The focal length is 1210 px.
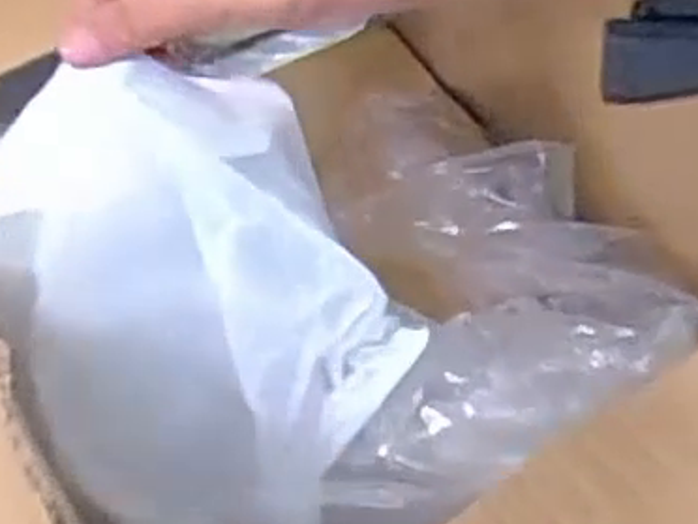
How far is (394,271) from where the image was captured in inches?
26.87

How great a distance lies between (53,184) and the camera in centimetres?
49.8

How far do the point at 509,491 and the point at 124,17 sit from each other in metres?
0.223

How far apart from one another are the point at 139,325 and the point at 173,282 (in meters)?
0.028

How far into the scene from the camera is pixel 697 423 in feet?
1.514

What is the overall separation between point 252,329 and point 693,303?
0.230 m

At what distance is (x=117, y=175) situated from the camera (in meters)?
0.489

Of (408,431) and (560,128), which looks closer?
(408,431)

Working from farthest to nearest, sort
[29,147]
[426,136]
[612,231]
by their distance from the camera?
[426,136] > [612,231] > [29,147]

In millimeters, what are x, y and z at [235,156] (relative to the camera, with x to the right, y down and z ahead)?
(-47, -43, 500)

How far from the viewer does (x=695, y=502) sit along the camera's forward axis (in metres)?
0.442

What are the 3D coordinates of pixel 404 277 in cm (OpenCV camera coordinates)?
(3.1, 0.8, 68.2)

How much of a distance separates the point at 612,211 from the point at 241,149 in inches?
11.06

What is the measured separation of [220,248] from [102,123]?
6.9cm

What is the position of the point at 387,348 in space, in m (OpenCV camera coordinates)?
(0.018, 0.039, 0.549)

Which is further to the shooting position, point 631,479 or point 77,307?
point 77,307

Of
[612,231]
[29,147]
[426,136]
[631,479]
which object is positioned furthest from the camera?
[426,136]

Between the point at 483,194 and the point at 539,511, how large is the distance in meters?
0.260

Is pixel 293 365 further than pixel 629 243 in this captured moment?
No

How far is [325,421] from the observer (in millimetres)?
544

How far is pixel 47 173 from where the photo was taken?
497 mm

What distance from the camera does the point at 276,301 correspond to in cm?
51.3

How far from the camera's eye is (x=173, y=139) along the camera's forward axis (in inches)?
18.94
